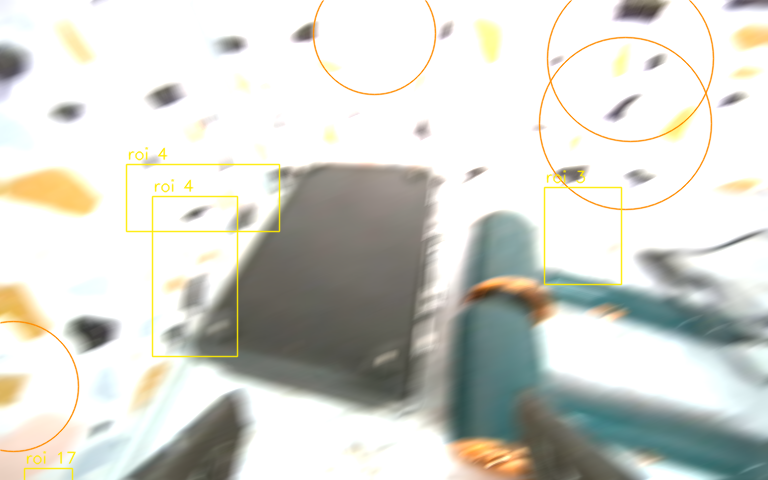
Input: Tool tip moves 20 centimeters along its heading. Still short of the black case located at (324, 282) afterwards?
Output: No.
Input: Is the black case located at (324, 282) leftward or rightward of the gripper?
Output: left
